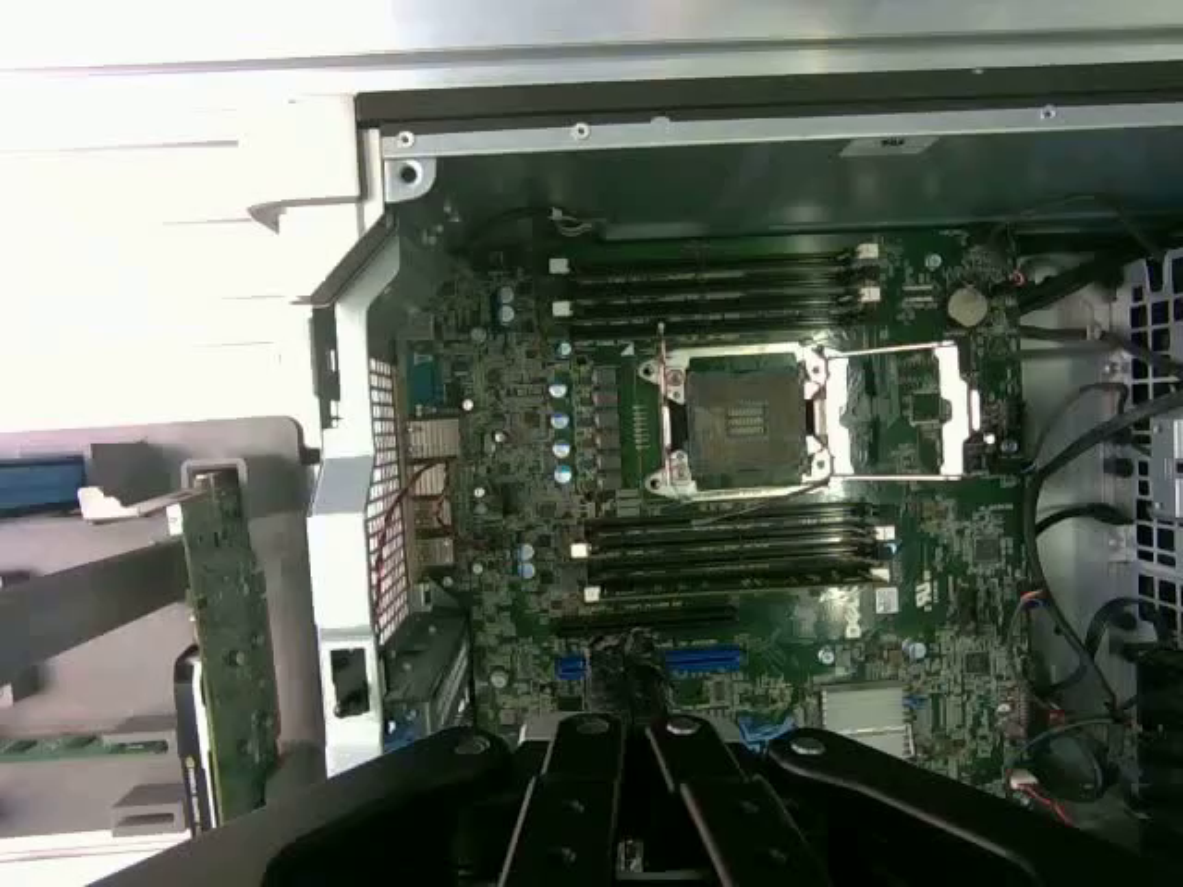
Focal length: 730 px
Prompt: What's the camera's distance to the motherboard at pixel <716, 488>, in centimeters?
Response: roughly 36 cm

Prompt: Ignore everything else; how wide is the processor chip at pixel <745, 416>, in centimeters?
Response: roughly 6 cm

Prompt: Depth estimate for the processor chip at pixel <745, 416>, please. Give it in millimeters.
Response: roughly 359 mm

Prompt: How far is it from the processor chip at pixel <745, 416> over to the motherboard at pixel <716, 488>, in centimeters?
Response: roughly 4 cm

